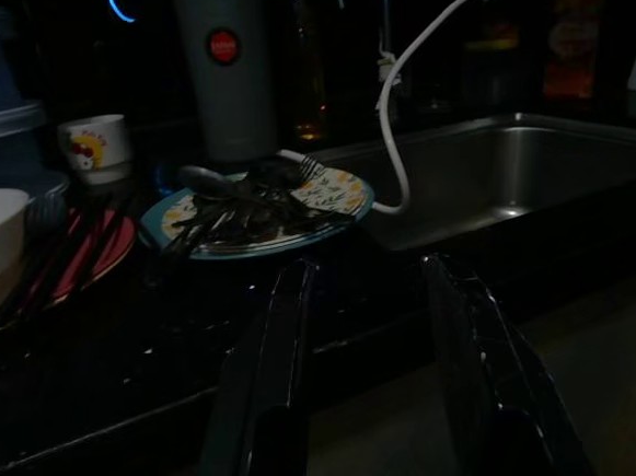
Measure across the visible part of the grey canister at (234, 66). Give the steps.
Physical size ~ 10.2 cm
Edges: (192, 73), (269, 62)
Size in pixels = sqrt((269 - 192)**2 + (73 - 62)**2) = 78 px
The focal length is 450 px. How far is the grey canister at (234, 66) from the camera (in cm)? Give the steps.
Distance = focal length * physical size / size in pixels = 450 * 10.2 / 78 = 58.8 cm
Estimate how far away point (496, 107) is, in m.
0.874
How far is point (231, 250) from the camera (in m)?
0.324
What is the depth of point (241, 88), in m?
0.587
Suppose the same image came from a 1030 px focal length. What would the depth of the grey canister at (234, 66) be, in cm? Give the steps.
Distance = focal length * physical size / size in pixels = 1030 * 10.2 / 78 = 134.7 cm
